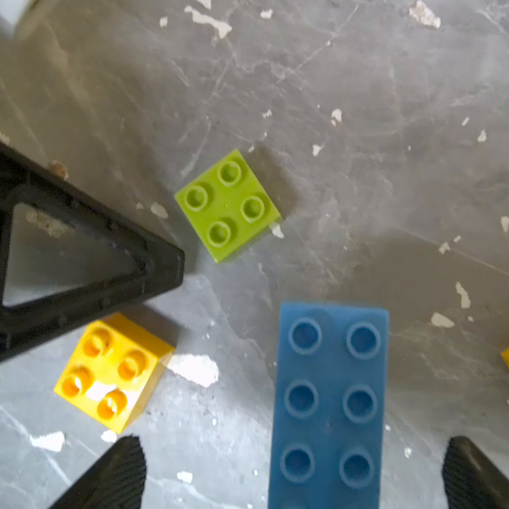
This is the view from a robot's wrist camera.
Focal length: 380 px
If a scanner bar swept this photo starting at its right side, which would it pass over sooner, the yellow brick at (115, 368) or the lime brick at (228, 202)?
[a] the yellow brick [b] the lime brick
[b]
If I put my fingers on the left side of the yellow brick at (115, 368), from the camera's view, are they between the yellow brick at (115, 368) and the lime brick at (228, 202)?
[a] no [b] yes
[a]
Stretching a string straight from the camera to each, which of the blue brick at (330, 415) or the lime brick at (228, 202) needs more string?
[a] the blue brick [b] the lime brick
[b]
